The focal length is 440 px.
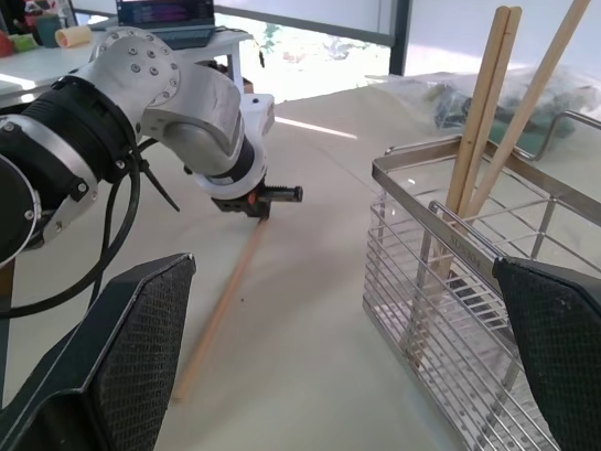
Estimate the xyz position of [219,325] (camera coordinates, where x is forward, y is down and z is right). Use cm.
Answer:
(34.7, 8.1, -6.5)

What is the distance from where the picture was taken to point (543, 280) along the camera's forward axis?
8.5 cm

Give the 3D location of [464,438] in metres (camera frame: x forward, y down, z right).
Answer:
(0.269, 0.132, 0.102)

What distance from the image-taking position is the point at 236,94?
0.33 m

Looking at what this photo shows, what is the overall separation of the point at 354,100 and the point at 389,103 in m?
0.06

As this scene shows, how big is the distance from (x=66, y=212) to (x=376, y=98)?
0.66 metres

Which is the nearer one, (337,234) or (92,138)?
(92,138)

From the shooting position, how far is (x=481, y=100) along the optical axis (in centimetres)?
26.5

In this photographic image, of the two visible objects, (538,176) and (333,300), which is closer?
(538,176)

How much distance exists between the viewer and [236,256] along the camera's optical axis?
42.4cm

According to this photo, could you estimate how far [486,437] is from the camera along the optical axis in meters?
0.25

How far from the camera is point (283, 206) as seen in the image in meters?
0.50

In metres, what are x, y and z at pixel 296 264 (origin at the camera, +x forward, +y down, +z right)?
(0.412, 0.037, -0.004)

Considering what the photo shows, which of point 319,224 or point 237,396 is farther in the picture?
point 319,224

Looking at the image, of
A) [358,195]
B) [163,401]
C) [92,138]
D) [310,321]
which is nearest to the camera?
[163,401]

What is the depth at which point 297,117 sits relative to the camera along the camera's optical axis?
2.406ft

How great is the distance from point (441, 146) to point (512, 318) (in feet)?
0.72

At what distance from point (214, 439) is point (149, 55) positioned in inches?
9.72

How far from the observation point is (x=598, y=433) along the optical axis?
68 mm

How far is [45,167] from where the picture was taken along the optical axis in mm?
221

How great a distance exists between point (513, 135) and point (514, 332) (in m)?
0.19

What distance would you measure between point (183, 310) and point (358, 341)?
26.0cm

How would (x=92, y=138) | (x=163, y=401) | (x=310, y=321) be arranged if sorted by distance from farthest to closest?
(x=310, y=321)
(x=92, y=138)
(x=163, y=401)
